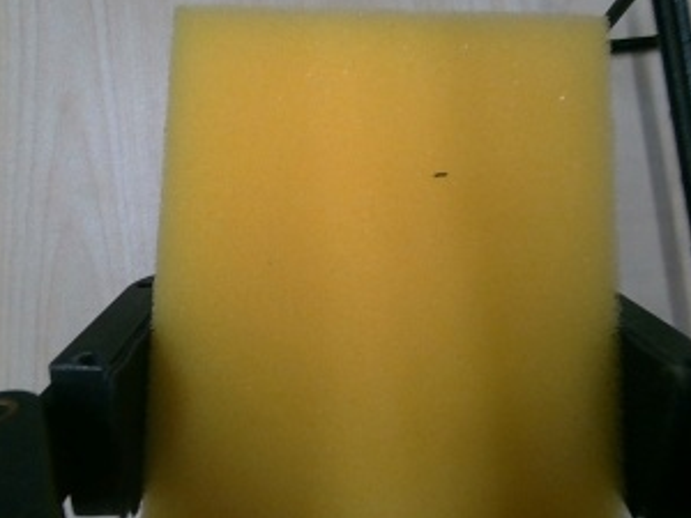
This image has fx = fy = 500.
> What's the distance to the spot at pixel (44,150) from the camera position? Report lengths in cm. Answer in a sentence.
From where the picture was taken, the spot at pixel (44,150) is about 16.0 cm away.
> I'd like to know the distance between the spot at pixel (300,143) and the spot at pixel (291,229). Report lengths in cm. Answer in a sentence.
The distance separating the spot at pixel (300,143) and the spot at pixel (291,229) is roughly 1.2 cm.
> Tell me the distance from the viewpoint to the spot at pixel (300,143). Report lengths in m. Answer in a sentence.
Along the camera's viewing axis, the spot at pixel (300,143) is 0.067 m out.
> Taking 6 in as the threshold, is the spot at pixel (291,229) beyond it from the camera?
No.
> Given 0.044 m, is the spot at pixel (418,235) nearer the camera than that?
No.
